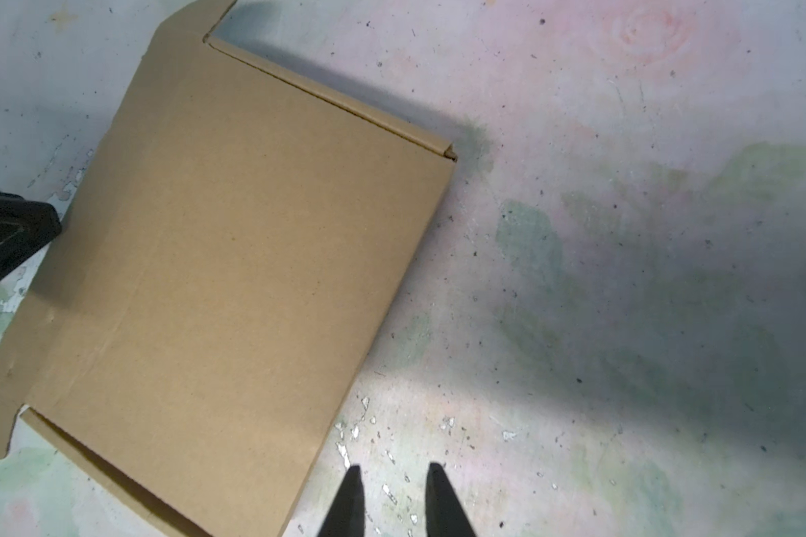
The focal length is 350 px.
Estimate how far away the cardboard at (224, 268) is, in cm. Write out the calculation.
Actual span ≈ 20.6 cm
Opposite edges: (113, 492), (317, 84)
Span in the image = √((317 - 113)² + (492 - 84)²) = 456 px
Depth = focal length × actual span / span in the image = 350 × 20.6 / 456 = 15.8 cm
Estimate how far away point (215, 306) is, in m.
0.164
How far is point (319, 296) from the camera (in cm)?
16.0
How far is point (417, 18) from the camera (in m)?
0.210
